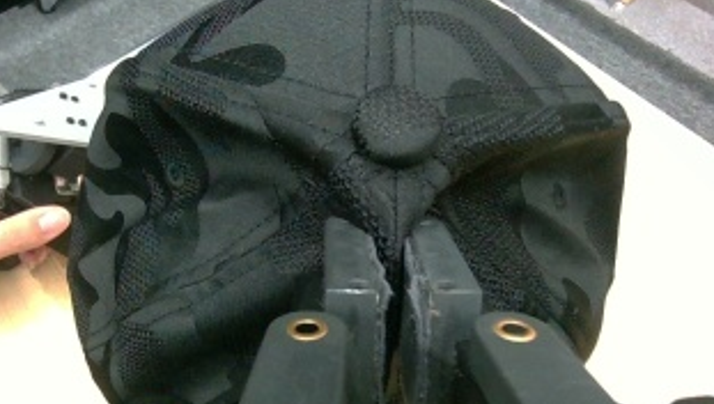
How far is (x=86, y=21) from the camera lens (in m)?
1.391

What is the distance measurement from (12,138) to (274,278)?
0.894ft

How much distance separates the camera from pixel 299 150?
0.334 feet

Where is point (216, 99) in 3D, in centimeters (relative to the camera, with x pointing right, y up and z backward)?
(-3.1, 2.2, -10.9)

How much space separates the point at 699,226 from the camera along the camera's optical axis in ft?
1.340

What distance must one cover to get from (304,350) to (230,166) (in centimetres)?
5.9

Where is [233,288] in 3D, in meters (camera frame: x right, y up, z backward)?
(-0.026, -0.018, -0.102)

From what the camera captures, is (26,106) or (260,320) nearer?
(260,320)

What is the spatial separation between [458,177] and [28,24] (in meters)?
1.671

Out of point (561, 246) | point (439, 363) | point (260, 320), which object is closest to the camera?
point (439, 363)

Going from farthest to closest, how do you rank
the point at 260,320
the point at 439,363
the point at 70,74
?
the point at 70,74 → the point at 260,320 → the point at 439,363

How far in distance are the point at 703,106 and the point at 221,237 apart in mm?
1430

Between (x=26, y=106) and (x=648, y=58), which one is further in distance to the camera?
(x=648, y=58)

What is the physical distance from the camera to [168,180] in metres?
0.122

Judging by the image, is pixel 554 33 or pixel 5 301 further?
pixel 554 33

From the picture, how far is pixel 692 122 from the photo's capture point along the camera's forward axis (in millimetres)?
1205

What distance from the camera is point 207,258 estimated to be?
0.111m

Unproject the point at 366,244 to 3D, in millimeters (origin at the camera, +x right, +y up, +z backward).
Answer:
(2, -8, -92)

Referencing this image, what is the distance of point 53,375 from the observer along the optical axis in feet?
1.134

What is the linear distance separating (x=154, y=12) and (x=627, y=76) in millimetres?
1282

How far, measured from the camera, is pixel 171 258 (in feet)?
0.380

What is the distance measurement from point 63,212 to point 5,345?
13.6 centimetres

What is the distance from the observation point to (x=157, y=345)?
9.9 cm
